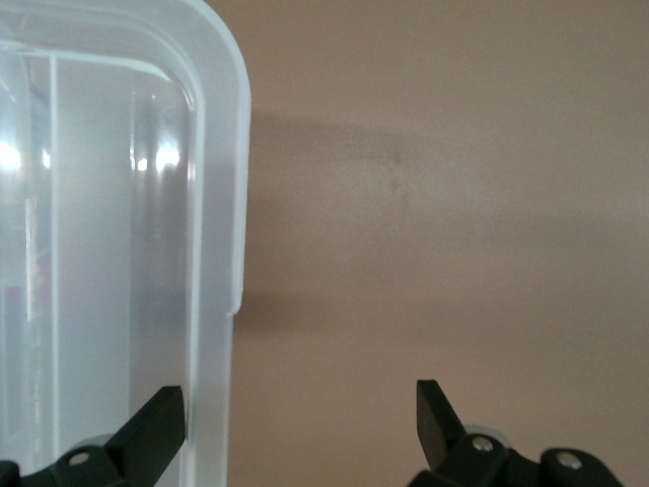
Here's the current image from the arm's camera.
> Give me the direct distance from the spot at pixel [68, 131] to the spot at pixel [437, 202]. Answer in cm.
Approximately 26.5 cm
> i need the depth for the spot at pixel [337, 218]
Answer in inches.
Approximately 12.5 in
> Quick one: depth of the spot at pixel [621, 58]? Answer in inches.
Approximately 13.0 in
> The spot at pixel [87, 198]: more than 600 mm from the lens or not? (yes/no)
No
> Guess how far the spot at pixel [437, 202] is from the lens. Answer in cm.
Approximately 32.6 cm
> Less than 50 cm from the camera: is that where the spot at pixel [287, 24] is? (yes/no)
Yes
